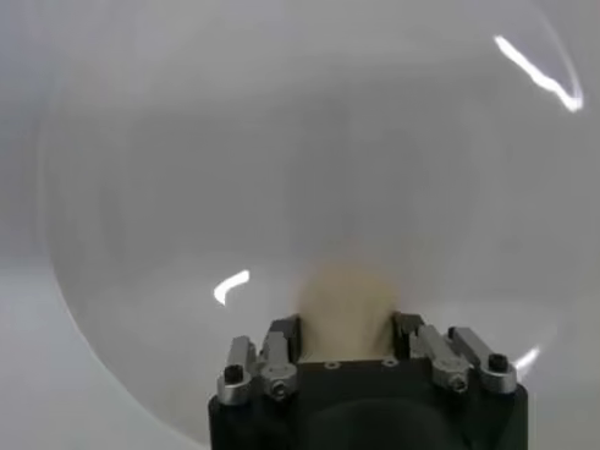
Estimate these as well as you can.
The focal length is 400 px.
Input: What is the depth value of pixel [361, 126]?
A: 0.138 m
B: 0.077 m
C: 0.247 m
Output: C: 0.247 m
Input: Work out how far pixel [100, 347] is from the camera's viewpoint.
A: 2.524 m
B: 0.524 m
C: 1.150 m
D: 0.239 m
Output: D: 0.239 m
Input: As seen in the photo, which lies farther from the camera: pixel [346, 426] or pixel [549, 273]?
A: pixel [346, 426]
B: pixel [549, 273]
Output: B: pixel [549, 273]
Input: At what distance from the camera does pixel [411, 191] appear?
A: 0.252 m
B: 0.514 m
Output: A: 0.252 m
